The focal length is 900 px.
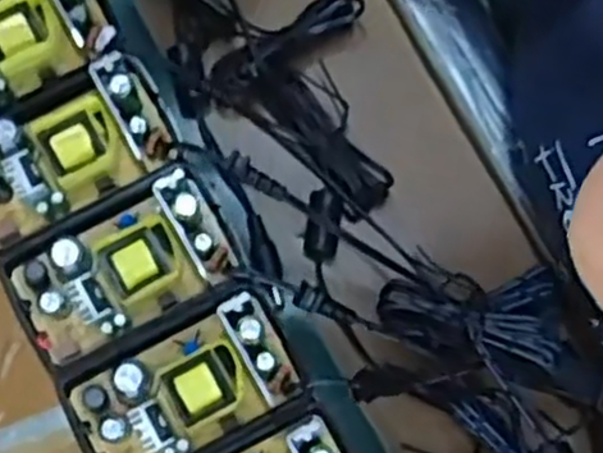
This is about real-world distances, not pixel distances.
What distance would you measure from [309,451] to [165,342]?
0.07m

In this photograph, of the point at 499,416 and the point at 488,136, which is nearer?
the point at 499,416

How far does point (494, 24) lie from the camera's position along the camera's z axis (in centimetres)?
40.2

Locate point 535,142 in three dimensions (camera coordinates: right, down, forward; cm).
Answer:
(9.1, -3.2, 35.5)

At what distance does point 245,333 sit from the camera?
309mm

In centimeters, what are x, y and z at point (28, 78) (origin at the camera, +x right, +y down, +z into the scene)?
(-10.3, -5.6, 34.1)

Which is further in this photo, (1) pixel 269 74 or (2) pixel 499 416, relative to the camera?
(1) pixel 269 74

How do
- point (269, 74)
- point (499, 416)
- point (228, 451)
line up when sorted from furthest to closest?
point (269, 74) → point (499, 416) → point (228, 451)

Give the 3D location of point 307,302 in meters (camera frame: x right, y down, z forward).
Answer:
(0.002, 0.027, 0.321)

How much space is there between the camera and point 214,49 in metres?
0.41

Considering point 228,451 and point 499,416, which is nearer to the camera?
point 228,451

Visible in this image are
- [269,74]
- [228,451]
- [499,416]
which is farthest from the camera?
[269,74]

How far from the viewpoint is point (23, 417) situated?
32.7 cm

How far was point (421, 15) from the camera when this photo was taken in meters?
0.40

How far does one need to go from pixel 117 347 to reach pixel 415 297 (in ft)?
0.38

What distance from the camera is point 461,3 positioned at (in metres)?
0.40

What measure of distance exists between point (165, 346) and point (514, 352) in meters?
0.13

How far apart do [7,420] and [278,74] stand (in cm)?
17.9

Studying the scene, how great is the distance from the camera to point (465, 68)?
39.6 cm

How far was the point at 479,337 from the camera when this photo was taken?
0.34 m

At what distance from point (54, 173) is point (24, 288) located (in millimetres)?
43

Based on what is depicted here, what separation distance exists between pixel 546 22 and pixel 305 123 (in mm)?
107

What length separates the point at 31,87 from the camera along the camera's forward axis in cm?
34.1
